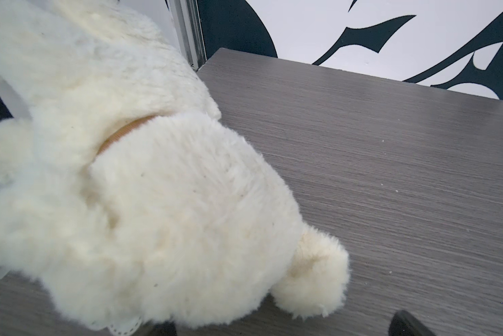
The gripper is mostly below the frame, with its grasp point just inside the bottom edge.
(1) Find the depth of the plush toy seen at column 129, row 211. (Unit: inches)
Solution: 3.2 inches.
(2) The plush toy seen at column 129, row 211 relative to the end effector axis, up/down, as seen from the wrist camera, in inches?
Solution: Up: 1.8 inches.
(3) Which way to the plush toy seen at column 129, row 211 from the tool tip, left or right?
Solution: Left.
